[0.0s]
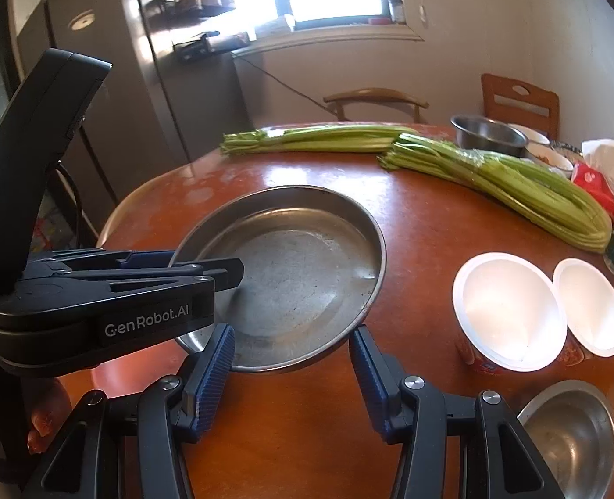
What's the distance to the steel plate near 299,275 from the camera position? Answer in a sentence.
The photo places the steel plate near 299,275 at a depth of 162 mm.
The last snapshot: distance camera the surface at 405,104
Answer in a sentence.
The distance from the camera to the surface at 405,104 is 1091 mm.
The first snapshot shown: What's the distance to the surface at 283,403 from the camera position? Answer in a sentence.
The surface at 283,403 lies at roughly 184 mm from the camera.
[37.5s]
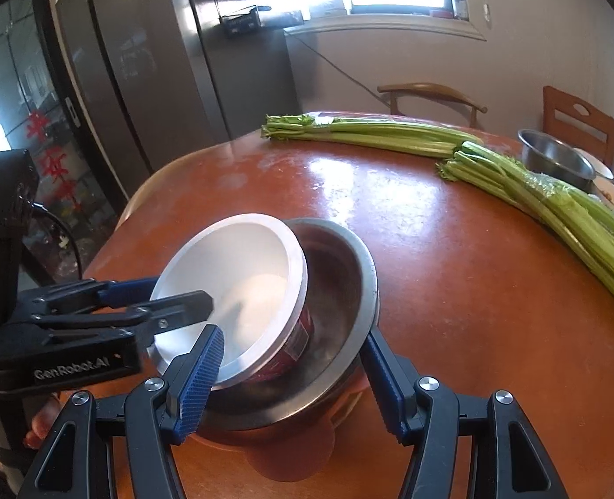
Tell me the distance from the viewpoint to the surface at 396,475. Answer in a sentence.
The camera sees the surface at 396,475 at a depth of 124 mm.
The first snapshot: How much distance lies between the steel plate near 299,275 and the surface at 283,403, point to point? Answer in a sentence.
The 3D distance between the steel plate near 299,275 and the surface at 283,403 comes to 106 mm.
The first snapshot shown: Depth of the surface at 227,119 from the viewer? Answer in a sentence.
Relative to the camera, the surface at 227,119 sits at a depth of 1115 mm.
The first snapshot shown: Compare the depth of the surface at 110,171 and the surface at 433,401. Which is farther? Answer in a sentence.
Of the surface at 110,171 and the surface at 433,401, the more remote from the camera is the surface at 110,171.
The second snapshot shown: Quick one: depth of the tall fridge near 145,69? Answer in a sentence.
Measured from the camera, the tall fridge near 145,69 is 662 mm away.
